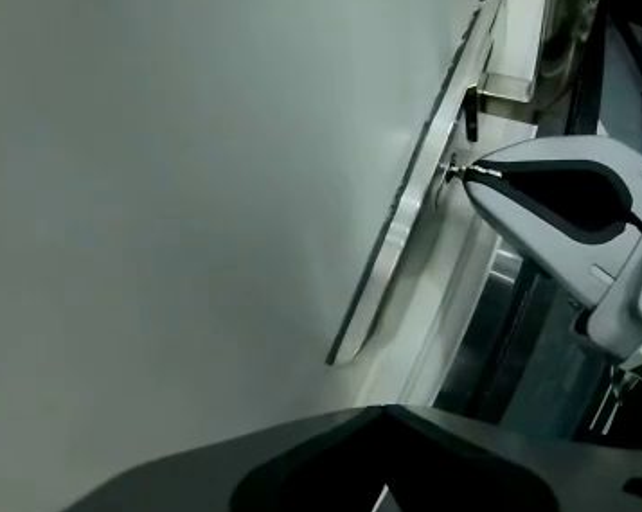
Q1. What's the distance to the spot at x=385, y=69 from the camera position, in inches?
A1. 3.6in

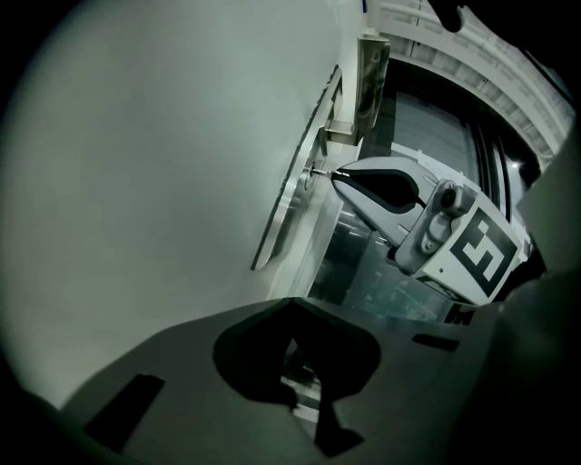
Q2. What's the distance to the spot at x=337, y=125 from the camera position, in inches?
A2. 5.8in

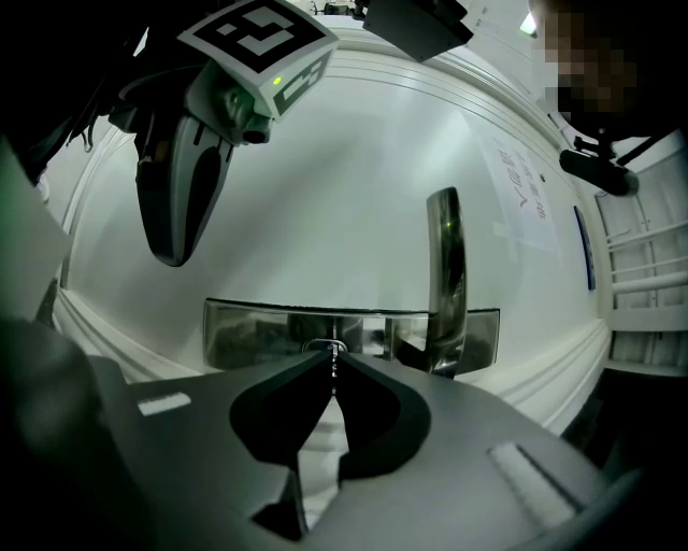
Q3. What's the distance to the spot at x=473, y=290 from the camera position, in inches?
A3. 6.1in

